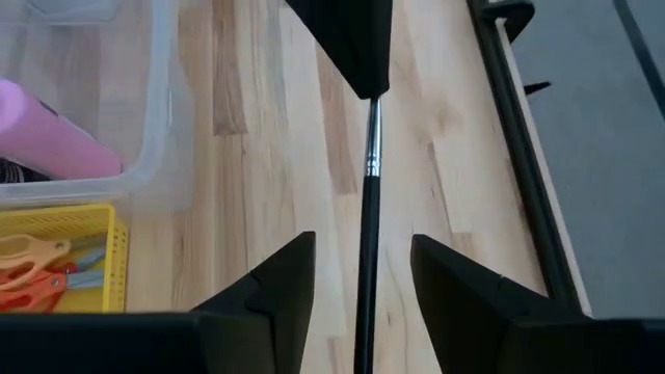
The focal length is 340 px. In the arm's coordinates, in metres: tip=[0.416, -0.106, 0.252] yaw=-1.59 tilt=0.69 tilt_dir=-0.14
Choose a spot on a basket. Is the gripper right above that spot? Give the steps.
Basket: at (70, 222)
Where the gripper would land: (363, 247)
Offset right in the image ≈ -0.242 m
Offset up in the image ≈ 0.055 m
Image right, in the arm's axes = (cos(yaw), sin(yaw)) = (cos(-1.59), sin(-1.59)) = (-0.019, -1.000)
Image up, in the arm's axes = (-sin(yaw), cos(yaw)) = (1.000, -0.019)
Move = offset right * image right + offset up * image up = -0.242 * (-0.019, -1.000) + 0.055 * (1.000, -0.019) = (0.060, 0.241) m
Target = tip + move = (0.416, -0.106) + (0.060, 0.241) = (0.476, 0.135) m
Distance to move = sqrt(0.060^2 + 0.241^2) = 0.248 m
Lined up (within 0.02 m)? 0.248 >= 0.02, so no
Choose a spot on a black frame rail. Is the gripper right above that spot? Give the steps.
Black frame rail: at (543, 242)
Where the gripper would land: (363, 247)
Offset right in the image ≈ 0.252 m
Offset up in the image ≈ 0.047 m
Image right, in the arm's axes = (cos(yaw), sin(yaw)) = (cos(-1.59), sin(-1.59)) = (-0.019, -1.000)
Image up, in the arm's axes = (-sin(yaw), cos(yaw)) = (1.000, -0.019)
Move = offset right * image right + offset up * image up = 0.252 * (-0.019, -1.000) + 0.047 * (1.000, -0.019) = (0.042, -0.253) m
Target = tip + move = (0.416, -0.106) + (0.042, -0.253) = (0.458, -0.359) m
Distance to move = sqrt(0.042^2 + (-0.253)^2) = 0.256 m
Lined up (within 0.02 m)? 0.256 >= 0.02, so no
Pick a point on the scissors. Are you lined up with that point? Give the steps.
Scissors: at (68, 278)
Where the gripper would land: (363, 247)
Offset right in the image ≈ -0.246 m
Offset up in the image ≈ 0.005 m, ignoring height (the point only appears below the landing spot because of the viewpoint)
Image right, in the arm's axes = (cos(yaw), sin(yaw)) = (cos(-1.59), sin(-1.59)) = (-0.019, -1.000)
Image up, in the arm's axes = (-sin(yaw), cos(yaw)) = (1.000, -0.019)
Move = offset right * image right + offset up * image up = -0.246 * (-0.019, -1.000) + 0.005 * (1.000, -0.019) = (0.010, 0.246) m
Target = tip + move = (0.416, -0.106) + (0.010, 0.246) = (0.426, 0.140) m
Distance to move = sqrt(0.010^2 + 0.246^2) = 0.246 m
Lined up (within 0.02 m)? 0.246 >= 0.02, so no
